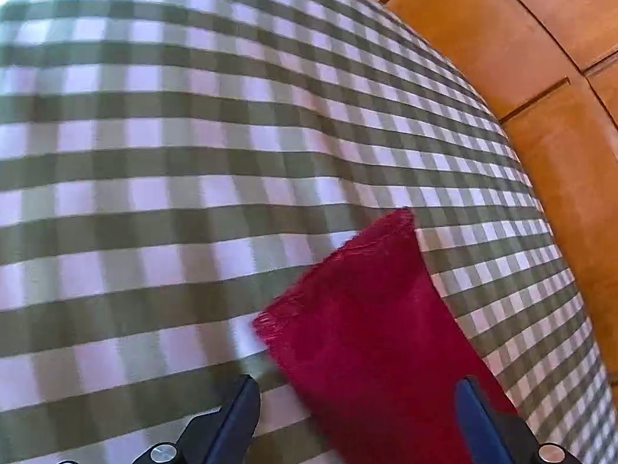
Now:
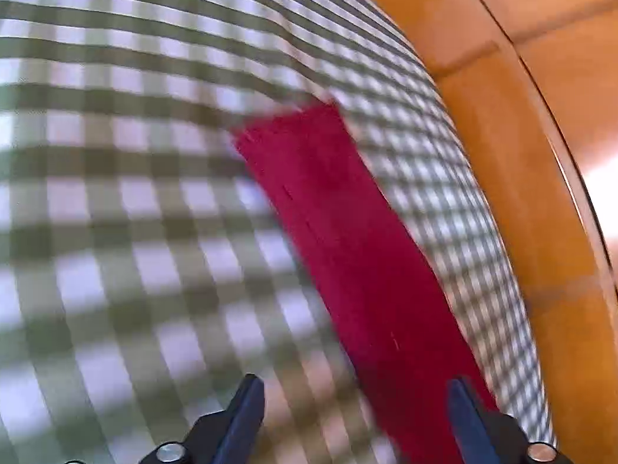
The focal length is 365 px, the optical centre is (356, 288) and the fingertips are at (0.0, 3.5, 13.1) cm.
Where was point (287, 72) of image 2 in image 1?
[323, 182]
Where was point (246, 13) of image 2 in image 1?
[257, 101]
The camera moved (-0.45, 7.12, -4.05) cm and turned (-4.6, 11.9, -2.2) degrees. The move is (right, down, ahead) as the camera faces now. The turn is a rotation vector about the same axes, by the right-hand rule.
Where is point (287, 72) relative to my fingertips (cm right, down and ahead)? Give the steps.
Match in image 1: (323, 182)
Lens distortion: too large to triangulate
Estimated depth ≈ 19.7 cm
Right of the camera ≈ -4.3 cm
Down from the camera ≈ -13.6 cm
Offset = (right, down, depth) − fingertips = (-4.3, -13.6, 19.7) − (0.0, 3.5, 13.1) = (-4.3, -17.1, 6.6) cm
Would closing now pinch that exact spot? no
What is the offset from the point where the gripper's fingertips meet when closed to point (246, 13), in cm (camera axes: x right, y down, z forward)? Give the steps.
Match in image 1: (257, 101)
Lens distortion: too large to triangulate
Estimated depth ≈ 17.7 cm
Right of the camera ≈ -7.1 cm
Down from the camera ≈ -17.7 cm
Offset = (right, down, depth) − fingertips = (-7.1, -17.7, 17.7) − (0.0, 3.5, 13.1) = (-7.1, -21.2, 4.6) cm
Would closing now pinch that exact spot? no
